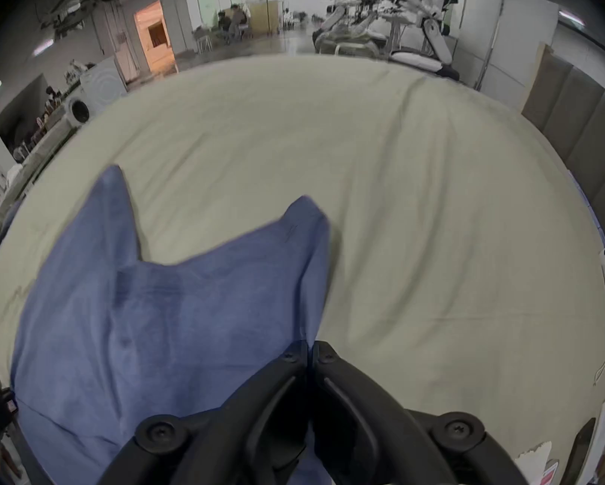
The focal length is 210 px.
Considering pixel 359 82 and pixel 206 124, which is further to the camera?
pixel 359 82

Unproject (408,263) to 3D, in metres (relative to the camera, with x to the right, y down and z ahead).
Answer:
(0.074, 0.014, 0.136)

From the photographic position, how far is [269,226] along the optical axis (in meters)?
0.16

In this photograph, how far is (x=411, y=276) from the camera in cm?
13.1

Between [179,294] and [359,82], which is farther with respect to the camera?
[359,82]

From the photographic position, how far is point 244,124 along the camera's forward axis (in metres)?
0.24

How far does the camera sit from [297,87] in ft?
1.02

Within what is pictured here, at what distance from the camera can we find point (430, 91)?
0.35m

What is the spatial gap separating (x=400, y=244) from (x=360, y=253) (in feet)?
0.10

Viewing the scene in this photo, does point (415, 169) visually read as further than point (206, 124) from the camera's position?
No

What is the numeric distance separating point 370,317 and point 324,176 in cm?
12.2

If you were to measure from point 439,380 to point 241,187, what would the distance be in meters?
0.21

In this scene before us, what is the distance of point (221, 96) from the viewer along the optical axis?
31.2 centimetres

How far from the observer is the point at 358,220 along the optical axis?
0.510ft

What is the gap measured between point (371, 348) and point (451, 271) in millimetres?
83

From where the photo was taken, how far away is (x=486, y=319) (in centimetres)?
11.0

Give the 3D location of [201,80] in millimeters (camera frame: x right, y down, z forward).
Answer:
(-264, -425, 414)

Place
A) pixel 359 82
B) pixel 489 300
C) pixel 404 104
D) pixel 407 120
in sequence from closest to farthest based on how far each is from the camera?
pixel 489 300 < pixel 407 120 < pixel 404 104 < pixel 359 82

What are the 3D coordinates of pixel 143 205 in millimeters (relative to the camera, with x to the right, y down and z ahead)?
(-162, -40, 178)

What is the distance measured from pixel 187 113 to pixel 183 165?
173 millimetres

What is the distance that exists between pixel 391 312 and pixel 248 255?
0.10 metres

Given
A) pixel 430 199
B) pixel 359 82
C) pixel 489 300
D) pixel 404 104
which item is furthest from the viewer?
pixel 359 82

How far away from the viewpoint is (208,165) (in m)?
0.20
